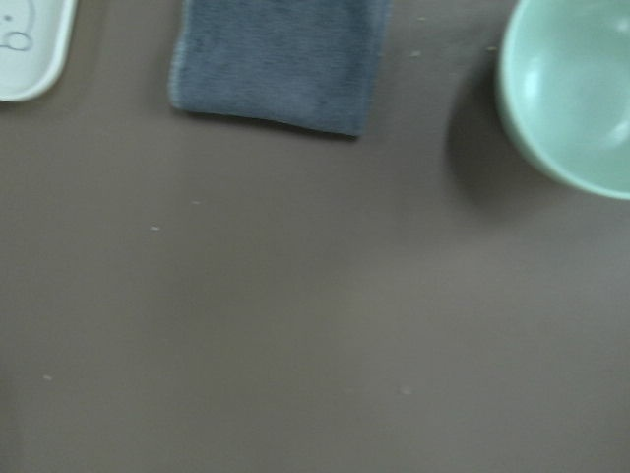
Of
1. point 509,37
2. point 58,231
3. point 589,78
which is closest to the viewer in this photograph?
point 509,37

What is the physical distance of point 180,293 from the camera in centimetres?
29.9

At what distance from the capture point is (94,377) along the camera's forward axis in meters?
0.303

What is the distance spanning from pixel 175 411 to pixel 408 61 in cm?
27.3

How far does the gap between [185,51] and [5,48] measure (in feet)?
0.405

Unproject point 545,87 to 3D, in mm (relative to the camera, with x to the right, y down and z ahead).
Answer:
(141, -90, 278)

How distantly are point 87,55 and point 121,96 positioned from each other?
3.5cm

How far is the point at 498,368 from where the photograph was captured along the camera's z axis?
29.1 centimetres

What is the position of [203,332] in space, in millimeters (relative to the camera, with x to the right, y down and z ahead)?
(-74, 64, 299)

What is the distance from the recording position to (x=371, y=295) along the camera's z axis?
0.964ft

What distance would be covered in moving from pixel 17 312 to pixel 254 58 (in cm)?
23.1

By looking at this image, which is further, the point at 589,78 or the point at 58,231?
the point at 58,231

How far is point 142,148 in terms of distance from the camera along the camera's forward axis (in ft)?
0.979

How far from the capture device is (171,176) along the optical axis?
0.978 feet

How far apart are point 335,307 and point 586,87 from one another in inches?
8.05

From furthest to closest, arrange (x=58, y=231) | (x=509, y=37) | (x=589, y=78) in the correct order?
(x=58, y=231), (x=589, y=78), (x=509, y=37)

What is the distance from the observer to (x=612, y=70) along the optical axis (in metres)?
0.272

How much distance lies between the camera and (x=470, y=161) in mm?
288

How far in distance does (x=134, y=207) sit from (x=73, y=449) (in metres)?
0.169

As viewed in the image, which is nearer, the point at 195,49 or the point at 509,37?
the point at 509,37

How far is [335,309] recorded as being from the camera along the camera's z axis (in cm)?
29.5

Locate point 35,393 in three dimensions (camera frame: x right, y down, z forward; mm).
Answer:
(-189, 107, 305)
